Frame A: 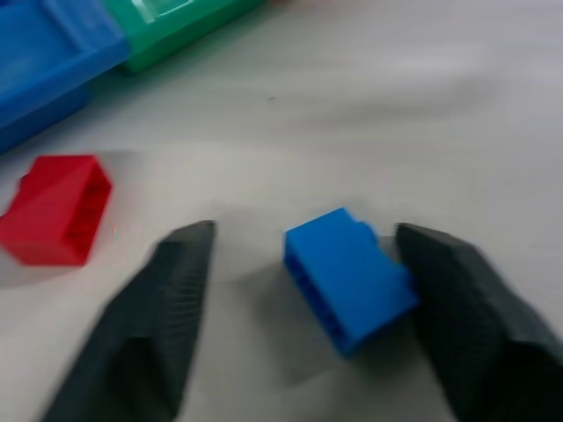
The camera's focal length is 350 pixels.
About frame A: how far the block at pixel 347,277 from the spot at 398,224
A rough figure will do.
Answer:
32 millimetres
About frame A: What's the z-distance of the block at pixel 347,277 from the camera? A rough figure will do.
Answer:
88 millimetres
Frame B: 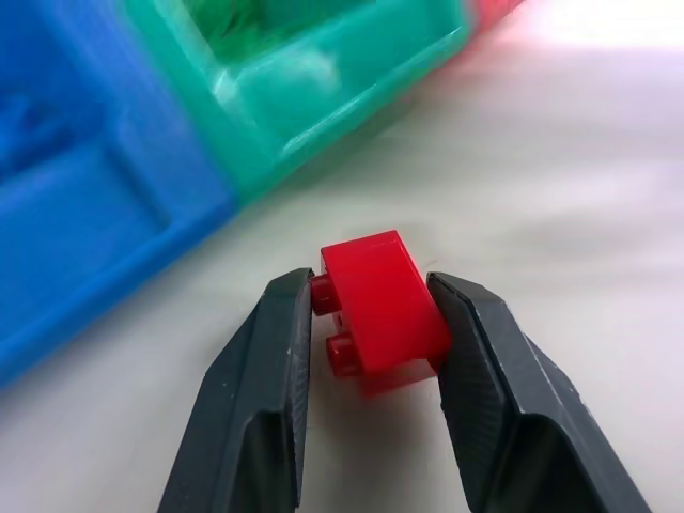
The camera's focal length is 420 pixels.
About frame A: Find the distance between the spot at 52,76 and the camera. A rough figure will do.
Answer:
121 millimetres
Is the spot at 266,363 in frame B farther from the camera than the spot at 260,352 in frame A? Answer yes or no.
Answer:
no
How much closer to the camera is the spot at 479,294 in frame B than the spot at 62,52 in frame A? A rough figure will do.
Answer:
43 millimetres
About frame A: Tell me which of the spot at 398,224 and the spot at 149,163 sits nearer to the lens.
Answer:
the spot at 398,224
